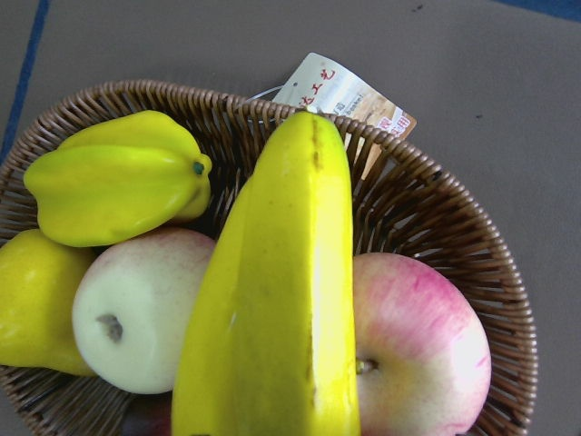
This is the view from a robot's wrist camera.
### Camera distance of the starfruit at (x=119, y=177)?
19.5cm

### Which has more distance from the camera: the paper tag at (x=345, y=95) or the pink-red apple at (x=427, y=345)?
The paper tag

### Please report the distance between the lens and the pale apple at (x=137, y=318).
18.6cm

